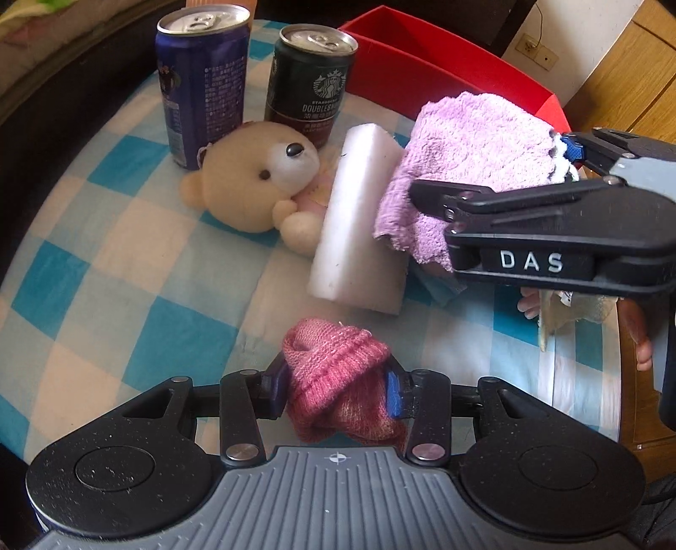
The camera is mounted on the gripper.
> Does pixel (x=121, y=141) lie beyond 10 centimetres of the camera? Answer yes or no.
yes
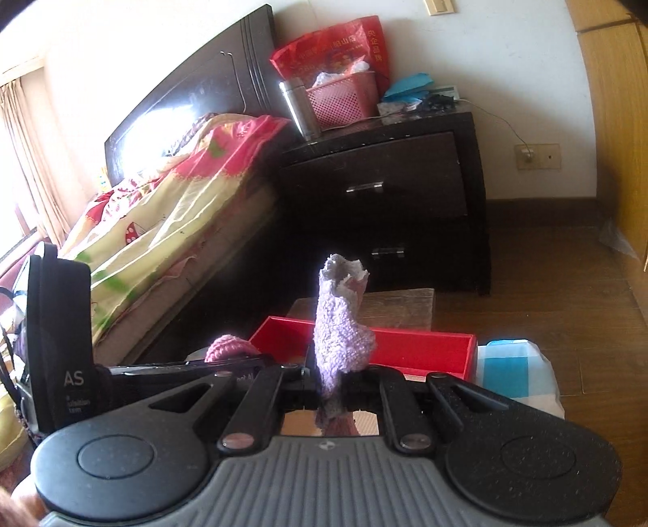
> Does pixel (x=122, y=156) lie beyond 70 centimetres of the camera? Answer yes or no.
yes
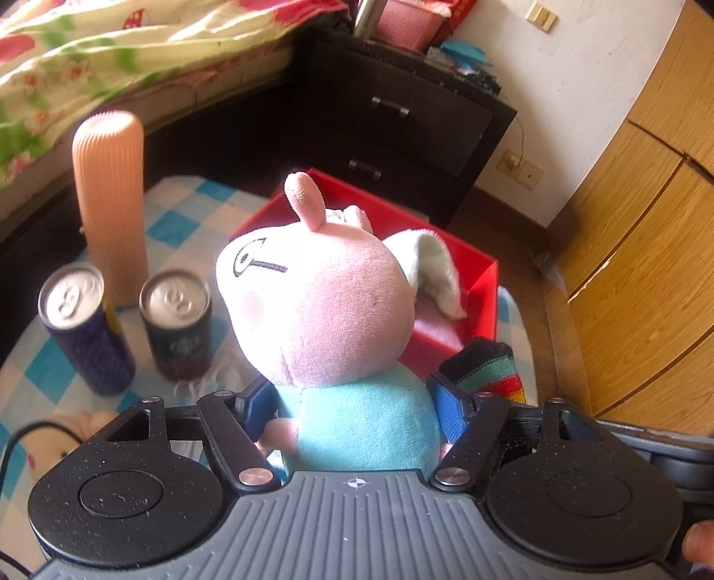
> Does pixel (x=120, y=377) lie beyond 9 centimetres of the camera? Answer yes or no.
yes
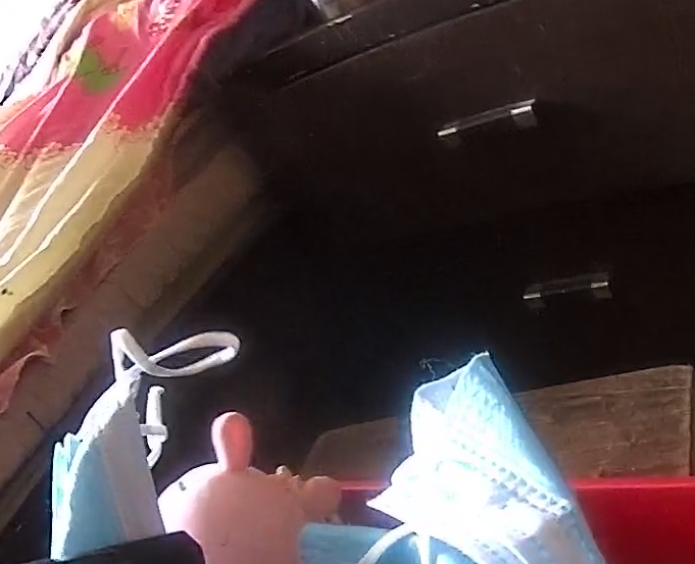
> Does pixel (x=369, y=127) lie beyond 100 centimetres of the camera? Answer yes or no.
no
